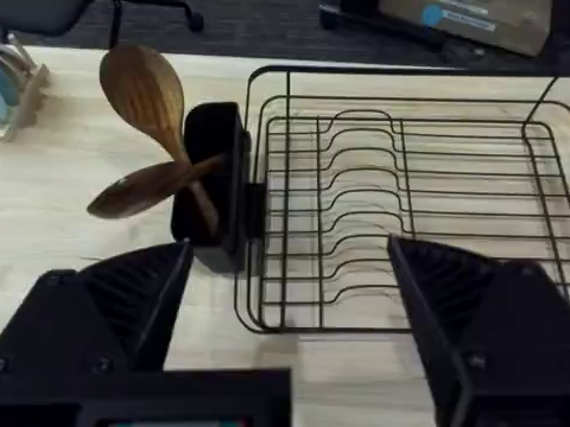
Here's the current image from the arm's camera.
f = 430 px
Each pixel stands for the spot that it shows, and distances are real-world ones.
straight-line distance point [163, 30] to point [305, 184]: 154.4 cm
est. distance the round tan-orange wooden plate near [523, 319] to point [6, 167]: not in frame
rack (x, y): [422, 202]
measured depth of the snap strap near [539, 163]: not in frame
